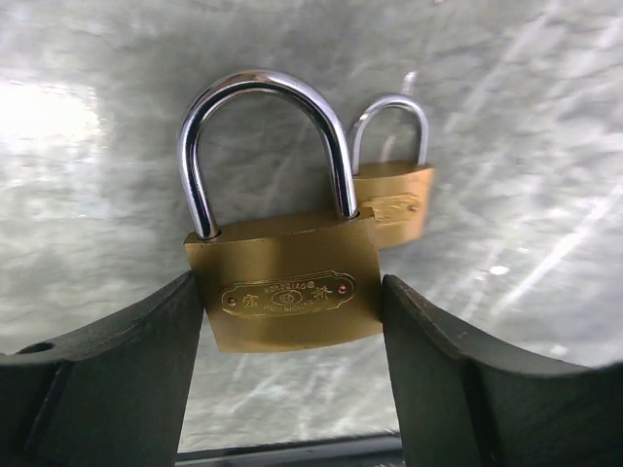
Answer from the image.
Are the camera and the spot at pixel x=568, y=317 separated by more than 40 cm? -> no
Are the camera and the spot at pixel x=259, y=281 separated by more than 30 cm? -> no
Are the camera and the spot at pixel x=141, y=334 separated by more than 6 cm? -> yes
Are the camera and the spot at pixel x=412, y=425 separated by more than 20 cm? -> no
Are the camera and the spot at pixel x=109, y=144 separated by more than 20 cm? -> no
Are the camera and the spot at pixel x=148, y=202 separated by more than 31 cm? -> no
